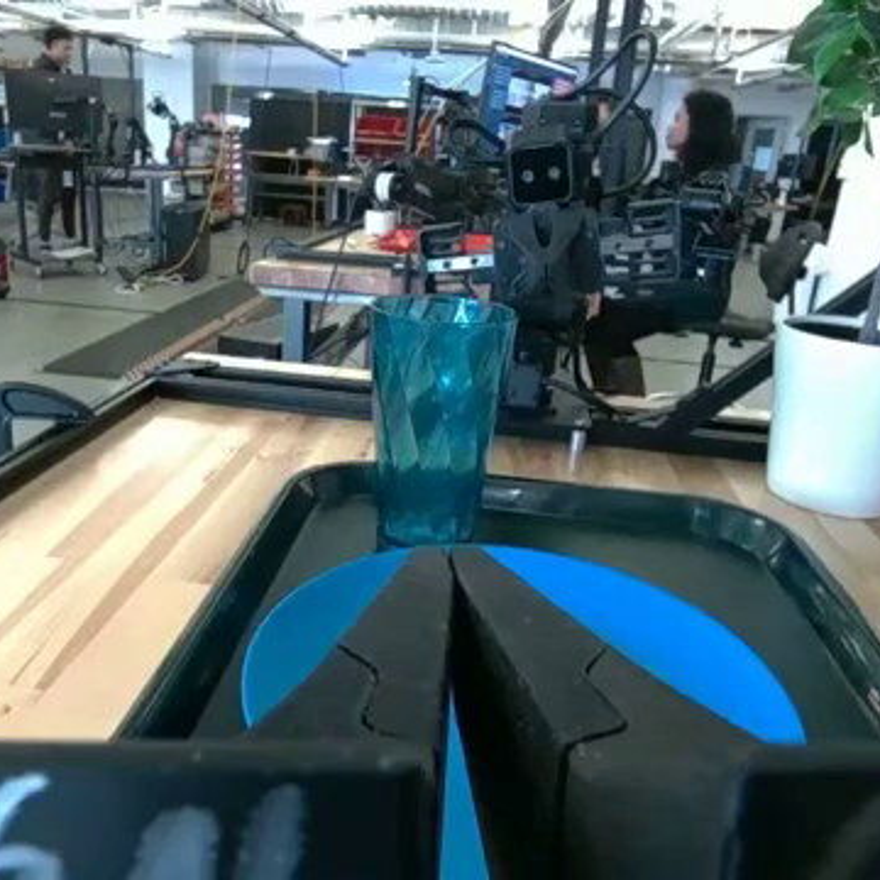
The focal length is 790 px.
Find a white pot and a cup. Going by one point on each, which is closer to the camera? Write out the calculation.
White pot: pixel (856, 392), depth ≈ 58.1 cm
Cup: pixel (438, 333), depth ≈ 47.7 cm
Comparison: 47.7 < 58.1
Closer to the camera: cup
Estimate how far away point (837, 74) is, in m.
0.564
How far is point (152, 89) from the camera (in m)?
5.044
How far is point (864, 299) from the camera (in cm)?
67.2
